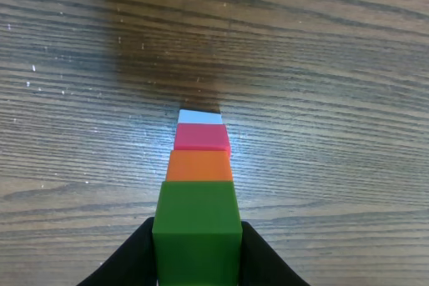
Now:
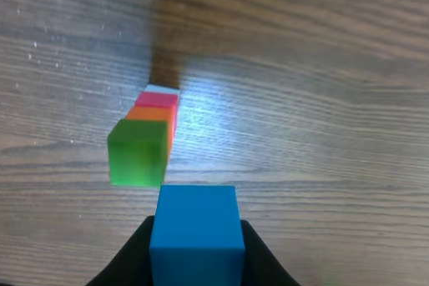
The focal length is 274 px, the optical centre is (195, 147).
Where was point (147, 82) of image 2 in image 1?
[179, 106]
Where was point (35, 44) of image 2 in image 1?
[33, 68]
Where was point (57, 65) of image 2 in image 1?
[63, 92]
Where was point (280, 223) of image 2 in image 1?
[341, 260]
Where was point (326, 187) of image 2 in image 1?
[402, 218]
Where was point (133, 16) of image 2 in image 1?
[159, 22]
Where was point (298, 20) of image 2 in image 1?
[382, 14]
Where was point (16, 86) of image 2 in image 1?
[14, 120]
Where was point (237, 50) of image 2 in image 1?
[297, 59]
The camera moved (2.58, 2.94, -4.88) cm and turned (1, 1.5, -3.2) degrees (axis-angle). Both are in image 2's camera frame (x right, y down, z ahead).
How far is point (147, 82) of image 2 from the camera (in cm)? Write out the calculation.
In image 1: (179, 106)
Lens distortion: small
With the camera's turn undone = (179, 106) rotated by (-1, -1.5, 3.2) degrees = (174, 110)
Disparity in y = 110 - 82 = 28 px
Pixels from centre = 110 - 147 = -37 px
Depth = (focal length * move down - pixels from centre * move ahead) / disparity = (274 * 2.94 - (-37) * (-4.88)) / 28 = (805.56 - 180.56) / 28 = 625 / 28 = 22.3 cm
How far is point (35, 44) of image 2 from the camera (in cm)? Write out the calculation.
In image 1: (33, 68)
Lens distortion: small
With the camera's turn undone = (33, 68) rotated by (-1, -1.5, 3.2) degrees = (29, 63)
Disparity in y = 63 - 44 = 19 px
Pixels from centre = 63 - 147 = -84 px
Depth = (focal length * move down - pixels from centre * move ahead) / disparity = (274 * 2.94 - (-84) * (-4.88)) / 19 = (805.56 - 409.92) / 19 = 395.64 / 19 = 20.8 cm
